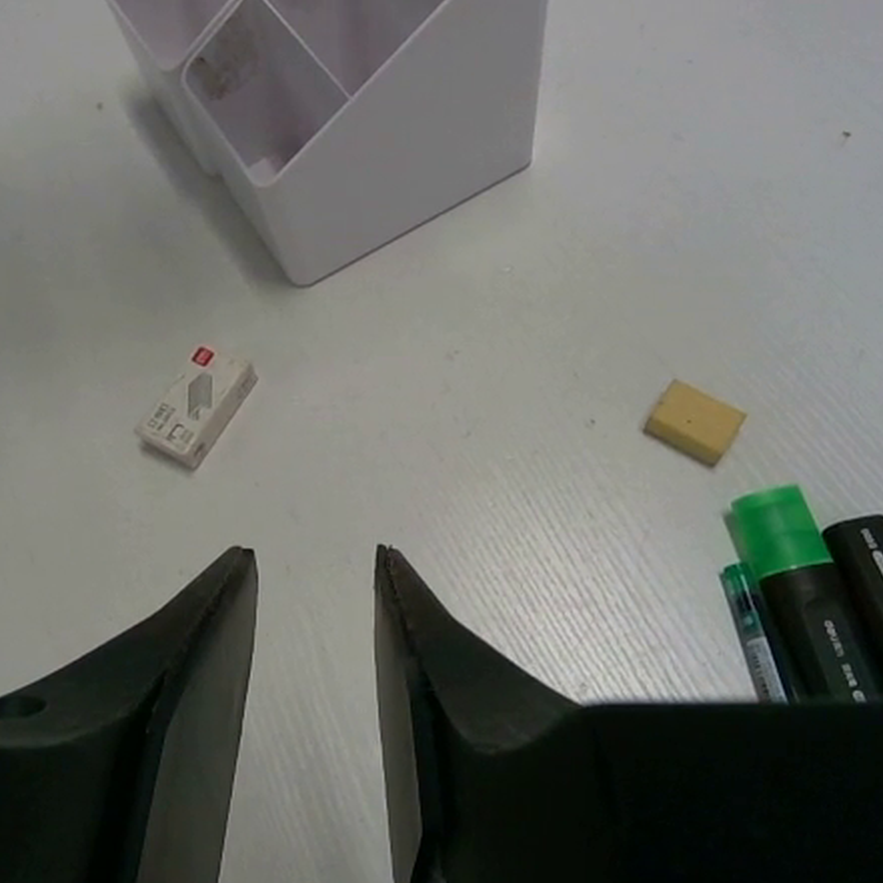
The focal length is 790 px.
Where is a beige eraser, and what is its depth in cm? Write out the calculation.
Pixel: (697, 419)
Endpoints: (655, 404), (732, 442)
Size in pixels = √((732 − 655)² + (442 − 404)²) = 86 px
Actual size ≈ 3.3 cm
Depth = focal length × actual size / size in pixels = 790 × 3.3 / 86 = 30.3 cm
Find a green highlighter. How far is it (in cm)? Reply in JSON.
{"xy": [797, 569], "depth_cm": 28.2}
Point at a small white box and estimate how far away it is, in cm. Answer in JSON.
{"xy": [199, 405], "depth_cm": 35.4}
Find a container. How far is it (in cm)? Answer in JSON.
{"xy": [397, 161], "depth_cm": 34.9}
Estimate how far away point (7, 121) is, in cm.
48.4
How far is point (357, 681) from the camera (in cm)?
30.8
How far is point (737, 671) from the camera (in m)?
0.287
